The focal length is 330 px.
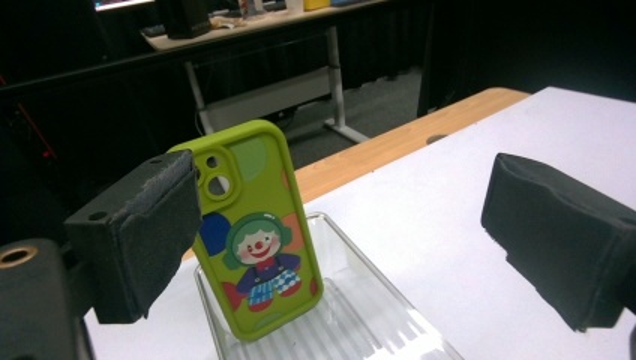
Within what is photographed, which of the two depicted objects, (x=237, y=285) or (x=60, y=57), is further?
(x=60, y=57)

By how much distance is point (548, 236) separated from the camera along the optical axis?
0.243 feet

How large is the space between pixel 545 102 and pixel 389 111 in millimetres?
1630

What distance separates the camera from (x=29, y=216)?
3.613 ft

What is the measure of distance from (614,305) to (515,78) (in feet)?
4.413

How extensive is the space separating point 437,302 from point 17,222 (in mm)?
1378

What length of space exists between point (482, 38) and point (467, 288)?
1322mm

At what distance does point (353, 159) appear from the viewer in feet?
1.589

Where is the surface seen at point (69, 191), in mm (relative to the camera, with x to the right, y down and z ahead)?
(-1089, 48, 1417)

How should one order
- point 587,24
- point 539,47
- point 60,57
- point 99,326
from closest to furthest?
point 99,326, point 587,24, point 539,47, point 60,57

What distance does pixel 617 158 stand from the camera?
1.243 ft

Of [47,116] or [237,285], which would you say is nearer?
[237,285]

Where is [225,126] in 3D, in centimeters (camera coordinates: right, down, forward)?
(-47.6, -27.7, 168.4)

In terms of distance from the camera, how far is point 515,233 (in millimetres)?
84

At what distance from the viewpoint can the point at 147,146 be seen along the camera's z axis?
4.700ft

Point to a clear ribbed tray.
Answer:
(360, 315)

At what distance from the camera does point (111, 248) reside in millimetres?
60

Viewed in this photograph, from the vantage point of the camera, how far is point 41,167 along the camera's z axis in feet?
3.855
